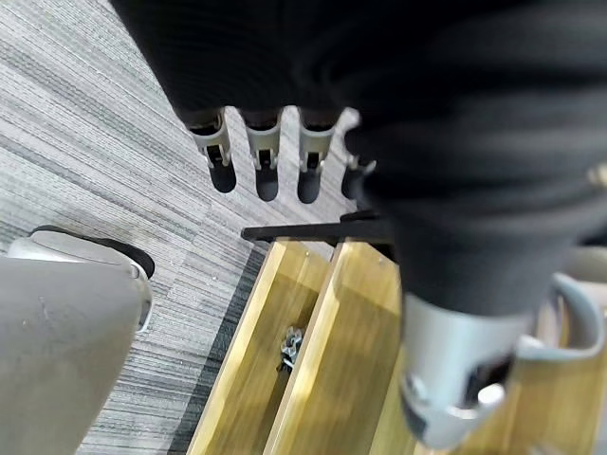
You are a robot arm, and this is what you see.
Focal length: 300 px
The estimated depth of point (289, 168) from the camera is 0.69 m.
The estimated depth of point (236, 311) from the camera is 0.62 m.
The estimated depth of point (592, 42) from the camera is 0.04 m.
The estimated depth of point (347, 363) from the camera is 0.42 m.
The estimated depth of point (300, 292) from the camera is 0.58 m.
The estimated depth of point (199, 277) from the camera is 0.57 m.
